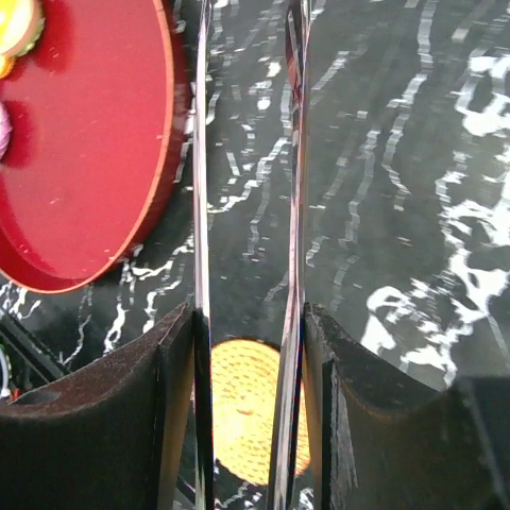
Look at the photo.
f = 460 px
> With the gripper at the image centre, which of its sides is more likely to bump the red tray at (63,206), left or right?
left
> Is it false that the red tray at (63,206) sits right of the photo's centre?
yes
